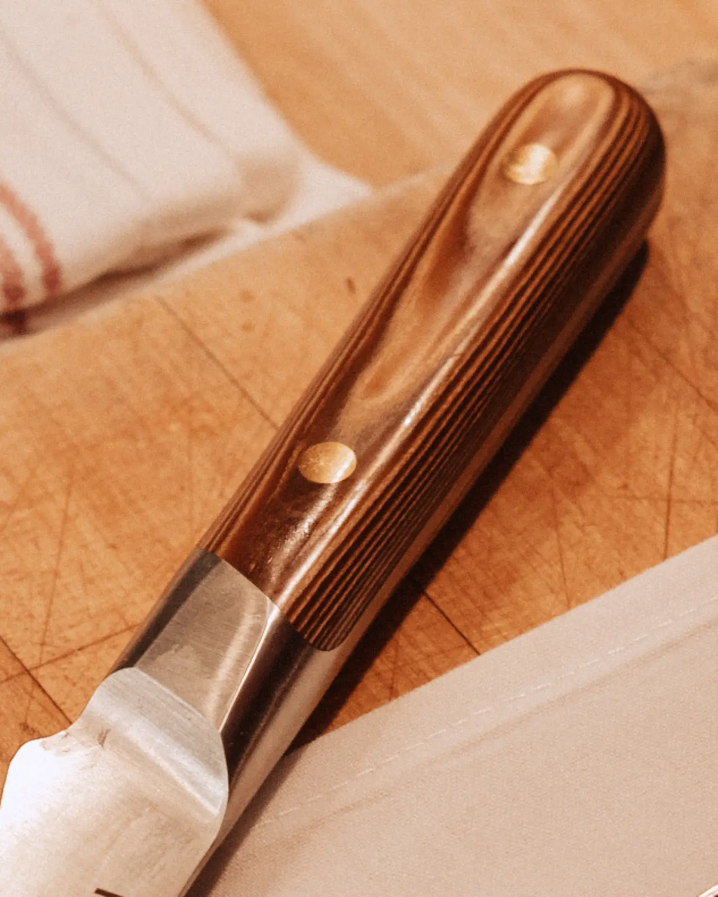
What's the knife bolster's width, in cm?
2.4 cm
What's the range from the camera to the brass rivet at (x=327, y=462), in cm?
21.8 cm
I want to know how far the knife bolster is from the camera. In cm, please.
20.4 cm
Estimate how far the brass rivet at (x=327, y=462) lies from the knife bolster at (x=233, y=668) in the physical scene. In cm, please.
3.3 cm
